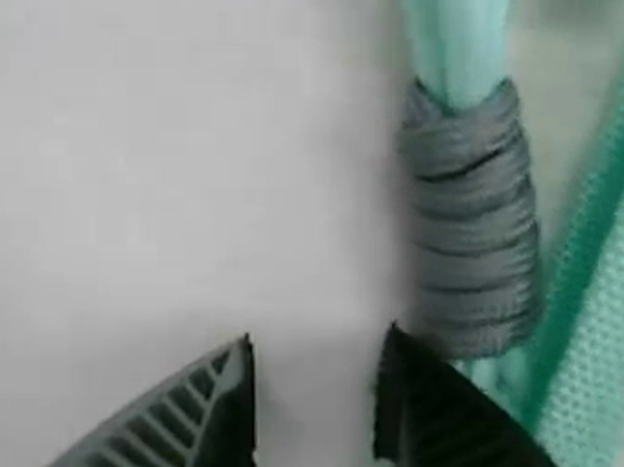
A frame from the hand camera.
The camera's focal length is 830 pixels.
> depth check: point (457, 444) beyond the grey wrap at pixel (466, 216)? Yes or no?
no
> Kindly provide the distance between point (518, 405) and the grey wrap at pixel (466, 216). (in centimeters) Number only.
3.5
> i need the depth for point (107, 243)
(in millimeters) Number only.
138
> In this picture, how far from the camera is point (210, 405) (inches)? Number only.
4.5
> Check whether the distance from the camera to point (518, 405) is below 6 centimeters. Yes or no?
no
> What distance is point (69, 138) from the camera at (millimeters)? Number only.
133
